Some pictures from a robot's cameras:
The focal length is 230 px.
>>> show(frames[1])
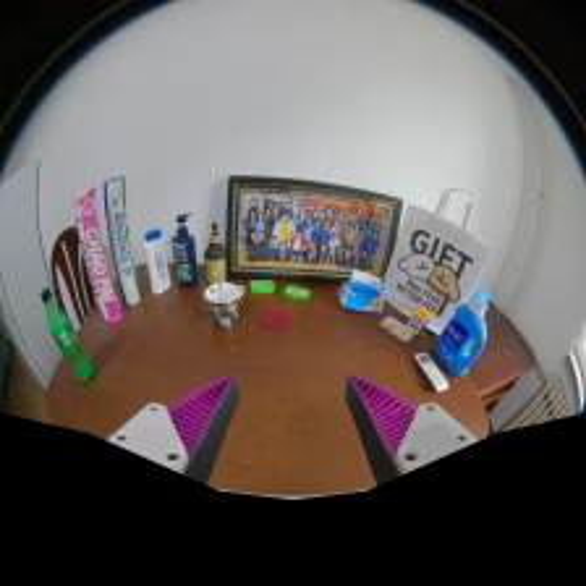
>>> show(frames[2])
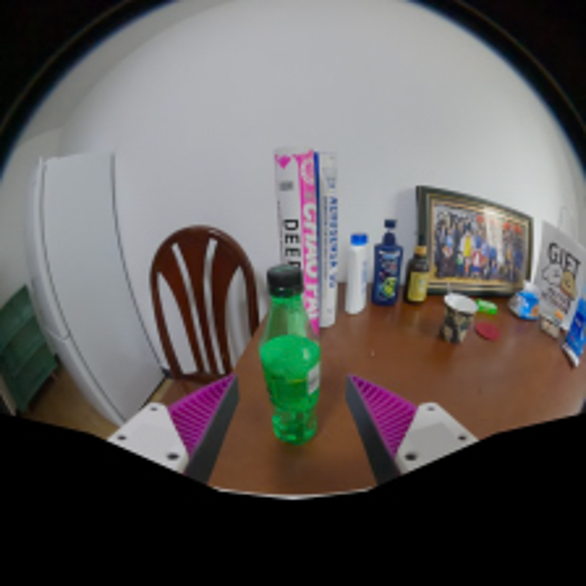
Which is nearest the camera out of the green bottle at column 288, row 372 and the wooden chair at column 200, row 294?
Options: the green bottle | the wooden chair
the green bottle
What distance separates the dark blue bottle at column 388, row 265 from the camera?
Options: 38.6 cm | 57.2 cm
57.2 cm
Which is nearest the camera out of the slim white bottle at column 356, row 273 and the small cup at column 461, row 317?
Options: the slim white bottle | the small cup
the small cup
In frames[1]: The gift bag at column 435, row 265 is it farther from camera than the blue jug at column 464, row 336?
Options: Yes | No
Yes
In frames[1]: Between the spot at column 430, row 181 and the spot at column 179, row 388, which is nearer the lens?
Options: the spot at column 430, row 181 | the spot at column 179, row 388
the spot at column 179, row 388
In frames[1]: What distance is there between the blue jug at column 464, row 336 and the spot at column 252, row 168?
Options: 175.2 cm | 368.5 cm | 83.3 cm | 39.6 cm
83.3 cm
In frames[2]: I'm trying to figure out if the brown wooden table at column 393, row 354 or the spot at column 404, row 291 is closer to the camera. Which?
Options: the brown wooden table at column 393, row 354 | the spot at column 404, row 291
the brown wooden table at column 393, row 354
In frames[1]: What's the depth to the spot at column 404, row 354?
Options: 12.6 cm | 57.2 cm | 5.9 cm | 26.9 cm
57.2 cm
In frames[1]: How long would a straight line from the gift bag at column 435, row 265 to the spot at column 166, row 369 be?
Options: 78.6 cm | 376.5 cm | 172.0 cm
78.6 cm
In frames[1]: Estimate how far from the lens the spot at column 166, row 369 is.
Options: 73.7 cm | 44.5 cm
44.5 cm
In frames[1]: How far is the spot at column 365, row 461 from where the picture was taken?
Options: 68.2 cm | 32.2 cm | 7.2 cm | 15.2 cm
32.2 cm
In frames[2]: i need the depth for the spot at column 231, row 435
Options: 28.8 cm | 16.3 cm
28.8 cm
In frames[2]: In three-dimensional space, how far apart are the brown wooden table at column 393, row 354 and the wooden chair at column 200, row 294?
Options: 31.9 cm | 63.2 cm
63.2 cm
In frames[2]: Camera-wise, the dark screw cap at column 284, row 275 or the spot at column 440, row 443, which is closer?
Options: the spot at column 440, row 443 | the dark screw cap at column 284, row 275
the spot at column 440, row 443
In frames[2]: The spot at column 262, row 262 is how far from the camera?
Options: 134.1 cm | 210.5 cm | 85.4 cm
85.4 cm
